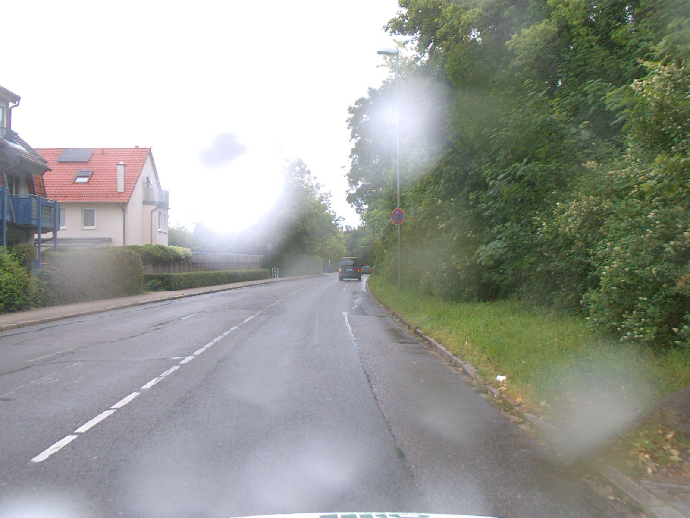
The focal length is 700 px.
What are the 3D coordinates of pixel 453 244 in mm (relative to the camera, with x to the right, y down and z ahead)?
(2864, -362, 18467)

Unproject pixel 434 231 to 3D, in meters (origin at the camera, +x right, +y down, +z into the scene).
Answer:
(2.80, -0.82, 21.92)

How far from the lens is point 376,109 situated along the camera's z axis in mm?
49269

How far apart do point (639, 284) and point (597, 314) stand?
1.43m

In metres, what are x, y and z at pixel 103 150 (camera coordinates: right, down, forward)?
(-18.49, -7.93, 53.04)

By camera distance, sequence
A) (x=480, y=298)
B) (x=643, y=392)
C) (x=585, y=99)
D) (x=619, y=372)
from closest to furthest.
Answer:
(x=643, y=392) → (x=619, y=372) → (x=585, y=99) → (x=480, y=298)

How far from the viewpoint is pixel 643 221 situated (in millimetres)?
8870

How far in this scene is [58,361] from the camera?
1063 cm

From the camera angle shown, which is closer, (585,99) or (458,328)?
(458,328)

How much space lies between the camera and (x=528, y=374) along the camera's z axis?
26.8 feet

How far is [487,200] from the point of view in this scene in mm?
17463

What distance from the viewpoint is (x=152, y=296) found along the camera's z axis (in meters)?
30.7

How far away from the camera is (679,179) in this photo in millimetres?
9762

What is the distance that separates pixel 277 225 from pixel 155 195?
1846 centimetres

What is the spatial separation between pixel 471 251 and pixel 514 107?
369cm

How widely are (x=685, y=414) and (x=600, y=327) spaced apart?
4.69 m

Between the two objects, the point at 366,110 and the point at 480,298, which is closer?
the point at 480,298

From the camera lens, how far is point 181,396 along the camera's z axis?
305 inches

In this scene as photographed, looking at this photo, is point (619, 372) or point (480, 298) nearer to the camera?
point (619, 372)

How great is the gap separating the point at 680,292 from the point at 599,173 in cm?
506

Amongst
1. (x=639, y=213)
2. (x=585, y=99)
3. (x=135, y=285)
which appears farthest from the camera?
(x=135, y=285)

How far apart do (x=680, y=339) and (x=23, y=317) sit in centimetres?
1718

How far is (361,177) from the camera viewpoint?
57733 millimetres
